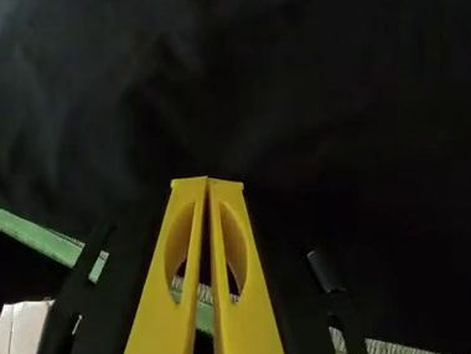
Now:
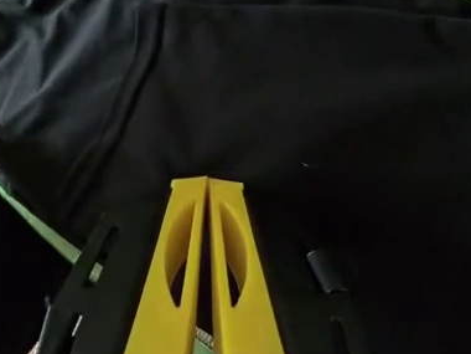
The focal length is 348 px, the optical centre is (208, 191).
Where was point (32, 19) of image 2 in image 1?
out of view
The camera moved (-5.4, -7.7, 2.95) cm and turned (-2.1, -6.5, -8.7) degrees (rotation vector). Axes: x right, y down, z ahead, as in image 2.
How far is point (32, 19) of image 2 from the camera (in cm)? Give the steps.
In image 1: out of view, so can't triangulate
Estimated depth ≈ 37.0 cm
